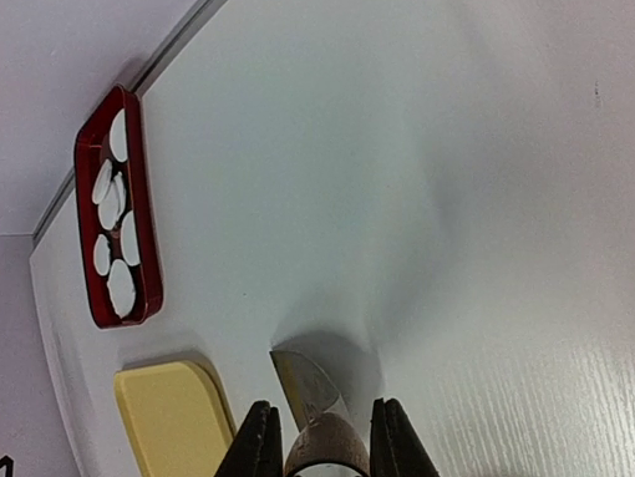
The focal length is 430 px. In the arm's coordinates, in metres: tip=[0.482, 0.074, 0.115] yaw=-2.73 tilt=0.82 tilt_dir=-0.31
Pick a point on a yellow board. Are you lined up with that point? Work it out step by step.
Yellow board: at (177, 425)
Spot straight below the gripper: (492, 321)
Offset right in the picture ≈ -0.286 m
Offset up in the picture ≈ -0.151 m
Picture right, in the arm's axes = (cos(yaw), sin(yaw)) = (cos(-2.73), sin(-2.73)) = (-0.916, -0.400)
Picture up, in the arm's axes = (-sin(yaw), cos(yaw)) = (0.400, -0.916)
Move = offset right × picture right + offset up × picture up = -0.286 × (-0.916, -0.400) + (-0.151) × (0.400, -0.916) = (0.202, 0.253) m
Target = tip + move = (0.482, 0.074) + (0.202, 0.253) = (0.684, 0.327) m
Distance to move = √(0.202² + 0.253²) = 0.324 m
Lined up (within 0.02 m)? 0.324 ≥ 0.02, so no
